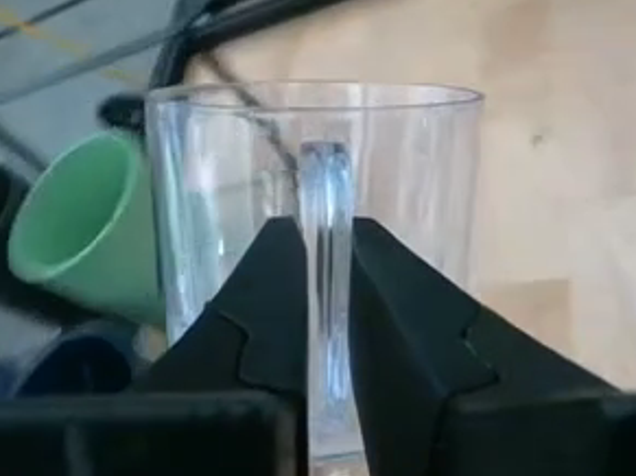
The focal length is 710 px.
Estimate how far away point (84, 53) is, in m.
2.885
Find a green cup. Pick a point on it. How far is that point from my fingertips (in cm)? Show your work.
Where the fingertips would meet: pixel (324, 258), depth ≈ 11.0 cm
Green cup: pixel (101, 245), depth ≈ 32.8 cm
Forward = object depth − fingertip depth = 32.8 − 11.0 = 21.8 cm
Right of the fingertips ≈ -8.3 cm
Down from the fingertips ≈ 3.3 cm
Total distance = √(forward² + right² + down²) = √(21.8² + (-8.3)² + 3.3²) = 23.6 cm
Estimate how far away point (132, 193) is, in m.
0.337
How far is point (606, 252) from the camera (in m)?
0.359
